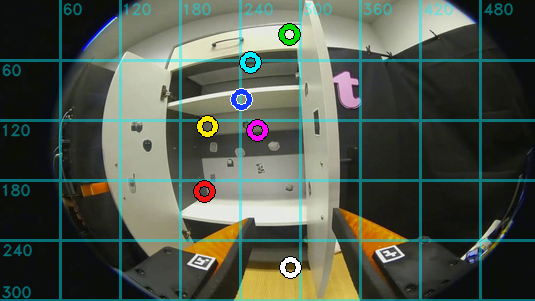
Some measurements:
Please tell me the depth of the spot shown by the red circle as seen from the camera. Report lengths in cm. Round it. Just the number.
74
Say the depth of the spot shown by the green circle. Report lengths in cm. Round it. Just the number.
40
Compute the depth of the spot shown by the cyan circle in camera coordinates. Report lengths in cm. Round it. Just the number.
49
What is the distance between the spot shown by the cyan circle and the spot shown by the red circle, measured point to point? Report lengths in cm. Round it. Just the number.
67
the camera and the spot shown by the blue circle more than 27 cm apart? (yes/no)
yes
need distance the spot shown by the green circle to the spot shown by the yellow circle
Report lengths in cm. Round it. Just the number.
58
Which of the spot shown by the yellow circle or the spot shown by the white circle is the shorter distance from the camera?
spot shown by the white circle
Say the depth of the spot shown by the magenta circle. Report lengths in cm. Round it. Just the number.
73
